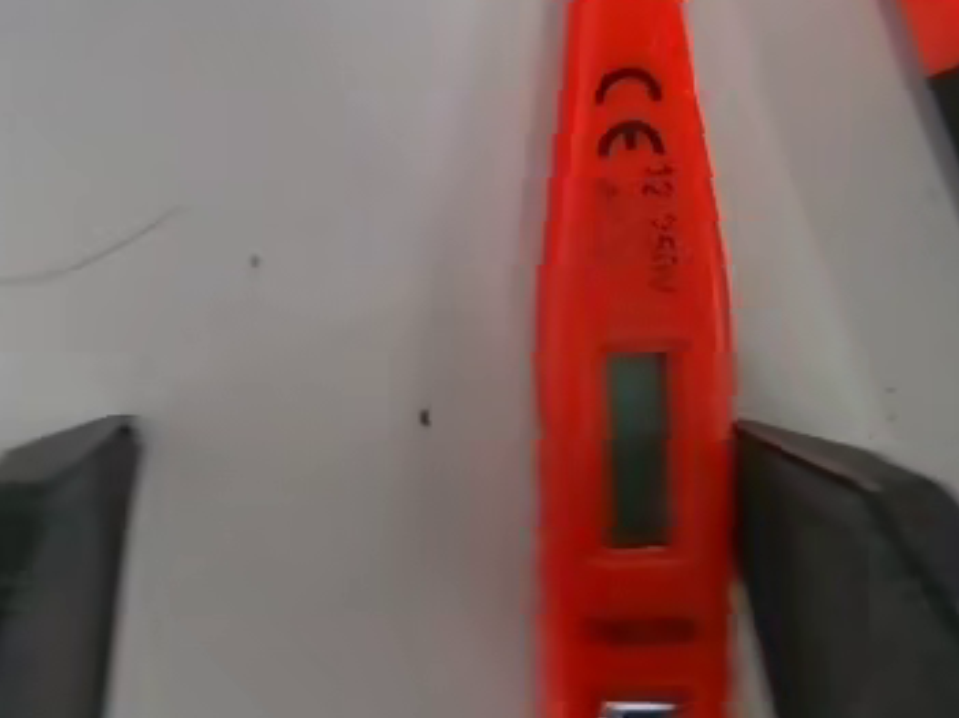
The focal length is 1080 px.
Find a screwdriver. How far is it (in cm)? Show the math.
Location: (632, 353)
Endpoints: (536, 346), (730, 346)
Apparent size = 730 - 536 = 194 px
Physical size ~ 1.7 cm
Depth = focal length * physical size / apparent size = 1080 * 1.7 / 194 = 9.5 cm
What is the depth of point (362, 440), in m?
0.102
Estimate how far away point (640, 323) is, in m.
0.093
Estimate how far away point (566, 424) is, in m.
0.095
